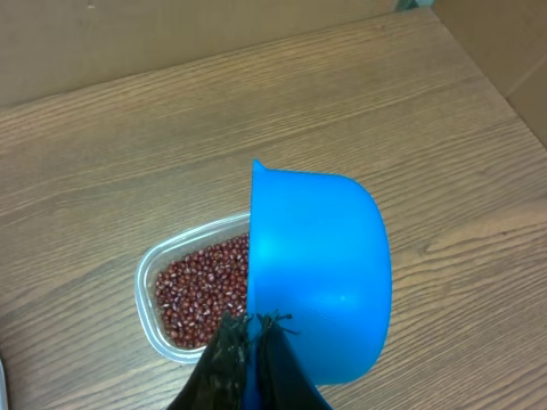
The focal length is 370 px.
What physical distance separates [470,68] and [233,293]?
0.516m

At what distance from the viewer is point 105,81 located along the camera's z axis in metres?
0.506

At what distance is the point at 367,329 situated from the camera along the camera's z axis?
0.089m

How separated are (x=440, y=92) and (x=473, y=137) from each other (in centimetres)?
8.4

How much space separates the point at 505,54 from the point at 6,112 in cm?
70.5

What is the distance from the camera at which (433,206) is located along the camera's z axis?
48.3 cm

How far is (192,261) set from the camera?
377mm

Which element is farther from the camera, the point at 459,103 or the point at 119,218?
the point at 459,103

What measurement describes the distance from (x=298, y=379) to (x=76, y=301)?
0.397 metres

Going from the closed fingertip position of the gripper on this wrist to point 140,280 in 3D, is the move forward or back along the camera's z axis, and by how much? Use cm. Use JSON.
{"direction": "forward", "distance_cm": 24.1}

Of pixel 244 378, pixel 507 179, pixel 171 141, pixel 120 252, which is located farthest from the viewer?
pixel 507 179

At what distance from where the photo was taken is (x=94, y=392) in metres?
0.356

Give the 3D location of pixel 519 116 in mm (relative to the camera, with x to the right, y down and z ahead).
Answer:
(366, -132, 561)

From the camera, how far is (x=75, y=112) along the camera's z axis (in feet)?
1.579

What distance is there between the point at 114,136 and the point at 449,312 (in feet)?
1.517

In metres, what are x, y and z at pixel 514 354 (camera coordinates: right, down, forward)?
(0.267, 0.166, 0.418)

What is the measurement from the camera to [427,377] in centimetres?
39.8

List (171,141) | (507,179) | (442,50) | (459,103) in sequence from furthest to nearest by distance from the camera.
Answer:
(442,50) > (459,103) > (507,179) > (171,141)

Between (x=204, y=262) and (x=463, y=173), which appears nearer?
(x=204, y=262)

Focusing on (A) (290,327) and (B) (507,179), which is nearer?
(A) (290,327)

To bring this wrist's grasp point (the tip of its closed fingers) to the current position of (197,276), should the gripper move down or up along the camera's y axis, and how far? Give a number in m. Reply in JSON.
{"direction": "down", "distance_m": 0.037}

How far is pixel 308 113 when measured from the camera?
0.521 m

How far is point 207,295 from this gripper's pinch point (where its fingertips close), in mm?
276

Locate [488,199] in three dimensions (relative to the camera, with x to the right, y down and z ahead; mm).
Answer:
(283, -7, 496)

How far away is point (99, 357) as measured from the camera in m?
0.369

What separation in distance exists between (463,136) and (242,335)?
548mm

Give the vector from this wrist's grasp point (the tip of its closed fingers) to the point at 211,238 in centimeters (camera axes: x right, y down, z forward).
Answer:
(-6.0, 0.0, 28.2)
